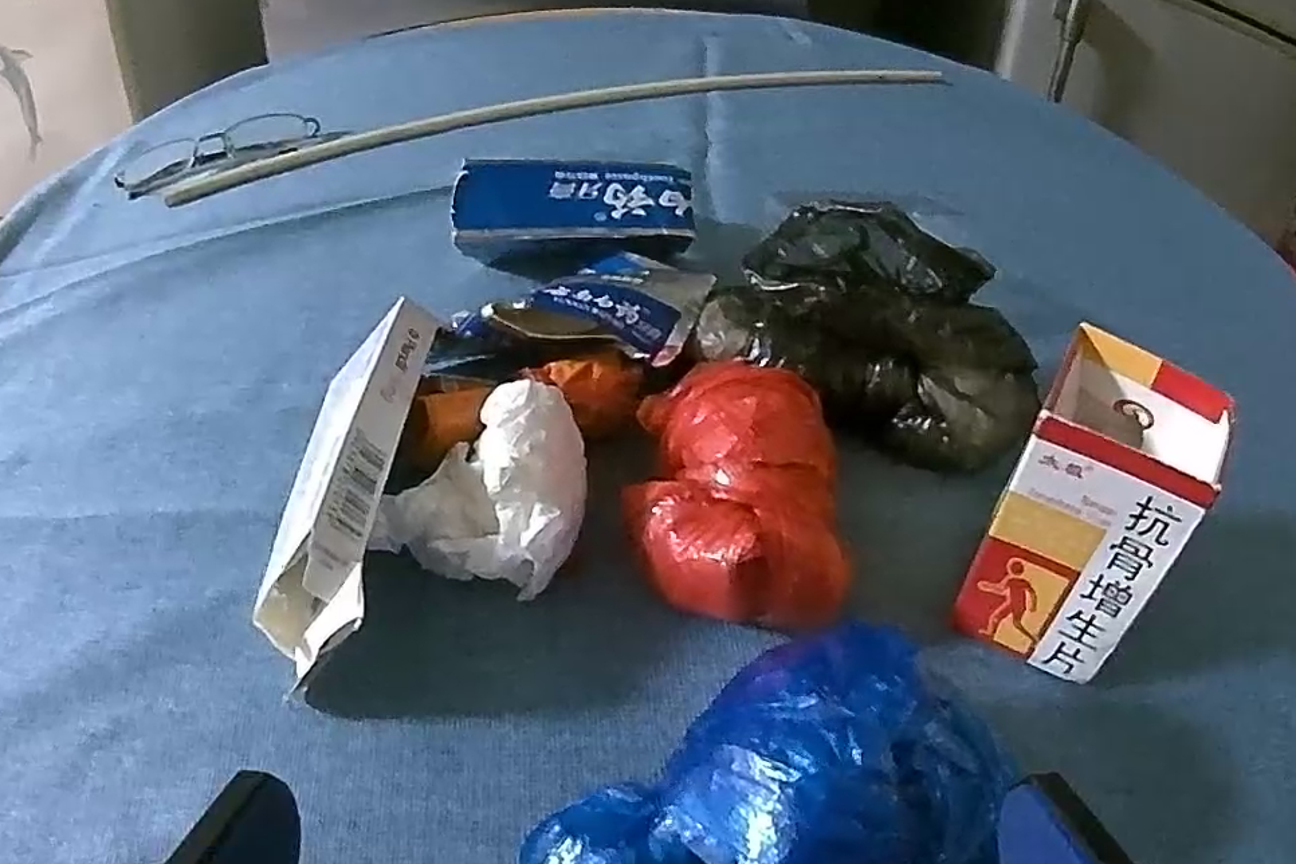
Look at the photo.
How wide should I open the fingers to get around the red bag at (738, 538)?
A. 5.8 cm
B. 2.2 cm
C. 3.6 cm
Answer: A. 5.8 cm
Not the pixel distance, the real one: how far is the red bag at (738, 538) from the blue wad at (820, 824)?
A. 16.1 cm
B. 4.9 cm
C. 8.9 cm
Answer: C. 8.9 cm
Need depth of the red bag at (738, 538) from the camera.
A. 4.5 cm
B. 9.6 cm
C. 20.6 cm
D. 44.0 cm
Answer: C. 20.6 cm
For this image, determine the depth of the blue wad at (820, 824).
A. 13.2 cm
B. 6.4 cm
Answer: A. 13.2 cm
